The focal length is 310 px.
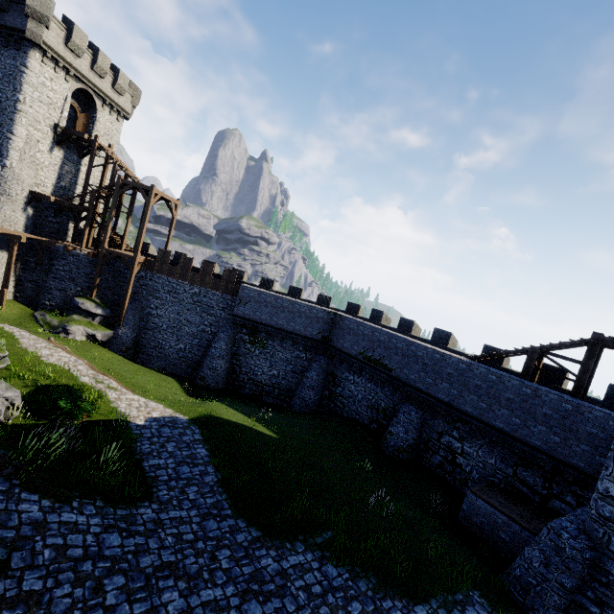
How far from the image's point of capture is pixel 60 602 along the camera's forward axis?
20.4 ft

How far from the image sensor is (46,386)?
1453 centimetres

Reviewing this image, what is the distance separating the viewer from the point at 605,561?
955cm

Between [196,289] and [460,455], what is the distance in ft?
73.0

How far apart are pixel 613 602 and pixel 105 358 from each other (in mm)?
27348

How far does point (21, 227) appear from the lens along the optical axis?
24.8 metres

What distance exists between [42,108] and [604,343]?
130 feet

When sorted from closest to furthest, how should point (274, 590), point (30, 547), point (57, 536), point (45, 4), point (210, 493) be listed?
point (30, 547)
point (57, 536)
point (274, 590)
point (210, 493)
point (45, 4)

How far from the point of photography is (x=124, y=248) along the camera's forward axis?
3027 cm

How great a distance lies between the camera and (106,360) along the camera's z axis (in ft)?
73.3

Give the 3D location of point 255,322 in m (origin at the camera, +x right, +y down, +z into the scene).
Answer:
(-4.23, 1.30, 25.30)

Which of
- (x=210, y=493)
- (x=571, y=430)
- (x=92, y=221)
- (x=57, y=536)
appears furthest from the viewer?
(x=92, y=221)

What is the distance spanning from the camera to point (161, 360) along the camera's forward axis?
2673 cm

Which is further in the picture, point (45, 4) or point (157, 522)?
point (45, 4)

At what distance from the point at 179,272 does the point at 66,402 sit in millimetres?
15483

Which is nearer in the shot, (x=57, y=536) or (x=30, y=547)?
(x=30, y=547)

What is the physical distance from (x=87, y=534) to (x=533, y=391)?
56.7 ft

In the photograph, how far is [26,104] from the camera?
2336 cm

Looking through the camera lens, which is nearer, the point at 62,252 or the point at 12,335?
the point at 12,335

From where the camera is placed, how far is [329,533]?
1070cm

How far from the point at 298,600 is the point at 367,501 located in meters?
5.72

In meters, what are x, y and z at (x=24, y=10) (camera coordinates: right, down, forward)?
(-19.92, -20.93, 21.64)

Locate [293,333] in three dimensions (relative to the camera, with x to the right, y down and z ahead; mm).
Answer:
(-1130, 2143, 24938)
